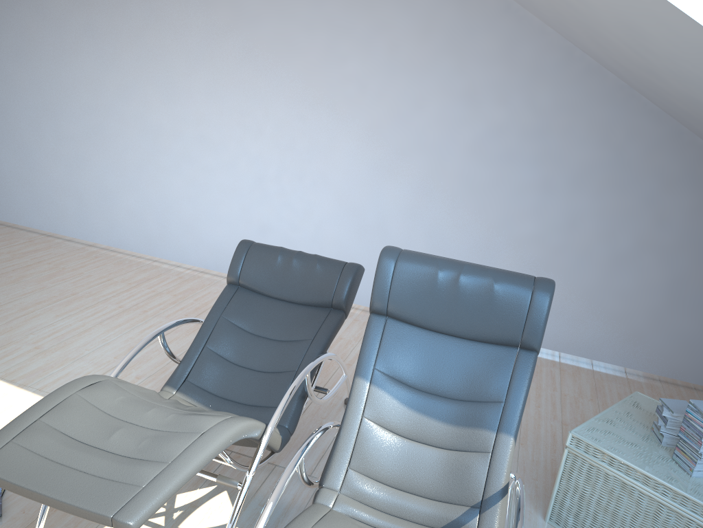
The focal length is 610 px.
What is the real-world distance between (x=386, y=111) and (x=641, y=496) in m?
3.25

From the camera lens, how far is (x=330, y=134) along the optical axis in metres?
4.98

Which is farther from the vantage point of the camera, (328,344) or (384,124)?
(384,124)

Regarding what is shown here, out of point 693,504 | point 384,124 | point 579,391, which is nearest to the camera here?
point 693,504

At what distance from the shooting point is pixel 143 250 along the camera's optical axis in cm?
584

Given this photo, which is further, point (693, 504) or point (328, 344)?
point (328, 344)

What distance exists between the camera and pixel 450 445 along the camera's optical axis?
238 centimetres

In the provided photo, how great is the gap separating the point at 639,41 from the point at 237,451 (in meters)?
2.67

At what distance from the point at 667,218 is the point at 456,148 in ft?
5.25

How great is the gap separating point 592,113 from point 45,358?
405 cm

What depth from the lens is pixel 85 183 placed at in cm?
584

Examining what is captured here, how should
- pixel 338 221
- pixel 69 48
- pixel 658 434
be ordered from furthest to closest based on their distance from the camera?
pixel 69 48 > pixel 338 221 > pixel 658 434

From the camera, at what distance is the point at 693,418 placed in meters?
2.59

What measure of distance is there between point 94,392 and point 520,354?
1657mm

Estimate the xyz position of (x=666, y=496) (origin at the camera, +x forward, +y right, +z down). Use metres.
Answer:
(2.53, 1.31, 0.97)

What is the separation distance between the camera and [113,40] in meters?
5.37

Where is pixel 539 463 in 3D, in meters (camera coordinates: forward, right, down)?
(3.43, 1.06, 1.12)

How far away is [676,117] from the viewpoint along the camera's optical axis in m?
4.01

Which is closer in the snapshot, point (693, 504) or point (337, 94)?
point (693, 504)

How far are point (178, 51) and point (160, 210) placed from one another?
4.67 feet

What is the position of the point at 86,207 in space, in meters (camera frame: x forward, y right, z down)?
(5.91, -2.58, -0.54)

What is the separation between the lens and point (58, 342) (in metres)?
4.06

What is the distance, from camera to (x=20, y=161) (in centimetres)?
601
